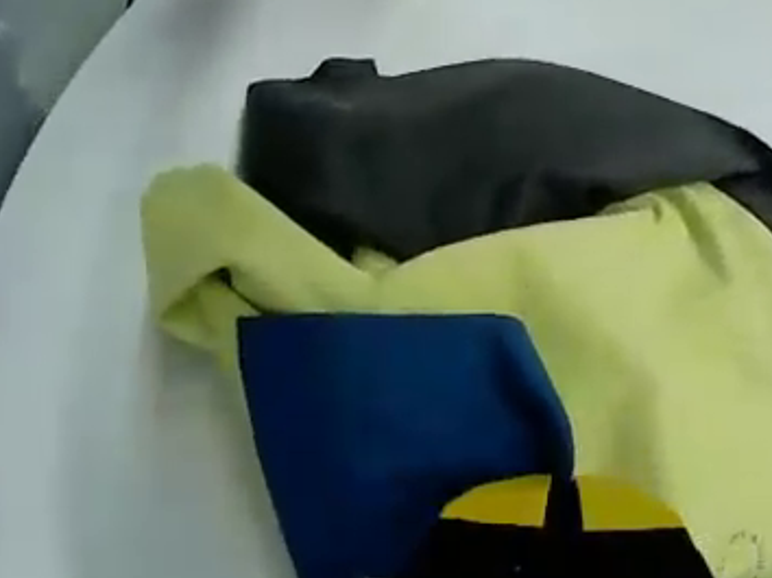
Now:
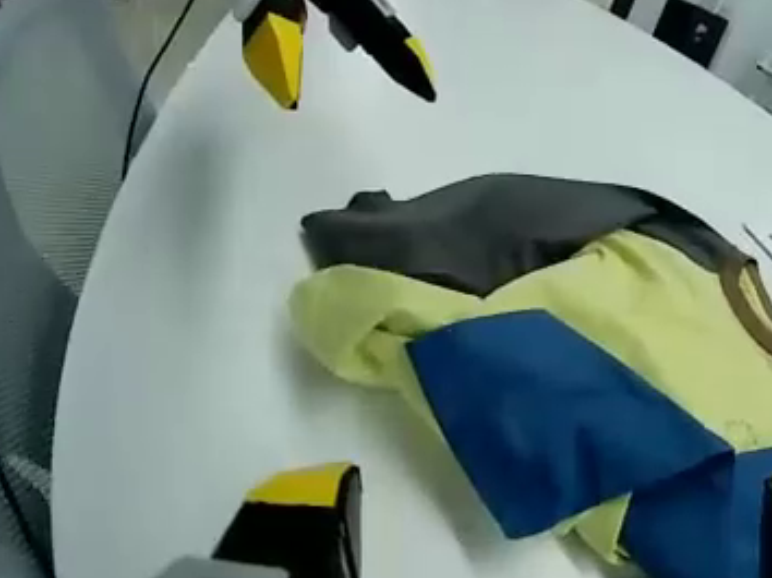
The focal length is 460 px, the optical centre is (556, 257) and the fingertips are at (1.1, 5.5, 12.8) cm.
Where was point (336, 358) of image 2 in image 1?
[162, 305]
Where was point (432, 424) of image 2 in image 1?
[257, 463]
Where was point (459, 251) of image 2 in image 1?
[387, 180]
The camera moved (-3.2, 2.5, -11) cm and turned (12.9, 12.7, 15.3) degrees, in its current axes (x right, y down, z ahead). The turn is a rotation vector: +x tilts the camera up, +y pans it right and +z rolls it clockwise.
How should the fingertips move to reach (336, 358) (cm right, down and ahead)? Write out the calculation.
Same point in image 1: (162, 305)
Lens distortion: too large to triangulate
Depth ≈ 16.3 cm
Right of the camera ≈ -8.6 cm
Down from the camera ≈ 4.0 cm
From the fingertips = (right, down, depth) − fingertips = (-8.6, 4.0, 16.3) − (1.1, 5.5, 12.8) = (-9.7, -1.5, 3.5) cm
Would the fingertips close on that exact spot? no
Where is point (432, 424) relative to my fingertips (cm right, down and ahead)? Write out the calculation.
Same point in image 1: (257, 463)
Lens distortion: too large to triangulate
Depth ≈ 17.1 cm
Right of the camera ≈ -4.9 cm
Down from the camera ≈ 6.7 cm
From the fingertips = (right, down, depth) − fingertips = (-4.9, 6.7, 17.1) − (1.1, 5.5, 12.8) = (-6.0, 1.2, 4.3) cm
Would the fingertips close on that exact spot? no
